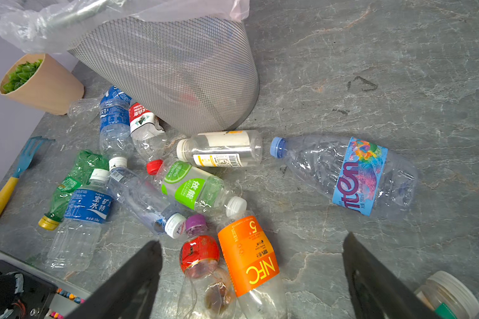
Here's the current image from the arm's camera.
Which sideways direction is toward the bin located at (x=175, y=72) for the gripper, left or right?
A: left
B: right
A: left
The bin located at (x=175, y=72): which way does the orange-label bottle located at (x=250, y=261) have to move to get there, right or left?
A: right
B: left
B: left
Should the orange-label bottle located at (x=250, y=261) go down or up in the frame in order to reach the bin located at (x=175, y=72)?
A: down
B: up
B: up
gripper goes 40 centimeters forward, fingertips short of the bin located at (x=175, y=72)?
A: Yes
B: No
B: No
